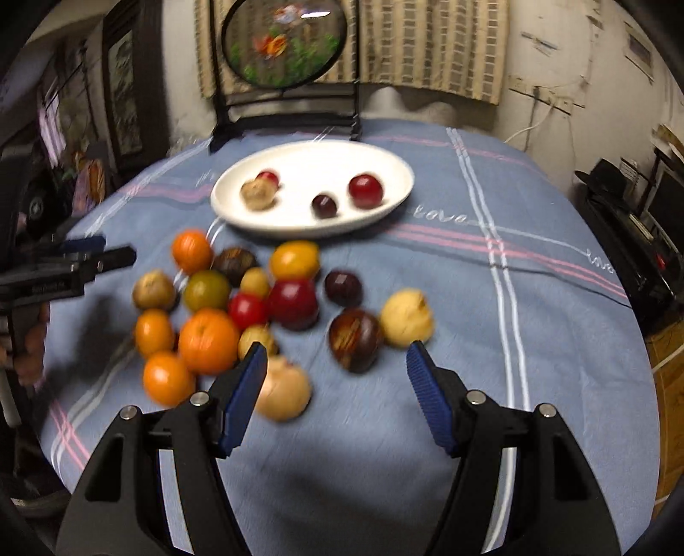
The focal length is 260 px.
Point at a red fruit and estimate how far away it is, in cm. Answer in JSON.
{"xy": [290, 303], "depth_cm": 17.4}
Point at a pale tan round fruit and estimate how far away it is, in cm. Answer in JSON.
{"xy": [153, 292], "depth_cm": 18.0}
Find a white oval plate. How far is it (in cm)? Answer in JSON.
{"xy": [310, 168], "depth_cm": 38.1}
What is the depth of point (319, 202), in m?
0.265
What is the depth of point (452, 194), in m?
0.323
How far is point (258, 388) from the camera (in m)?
0.100
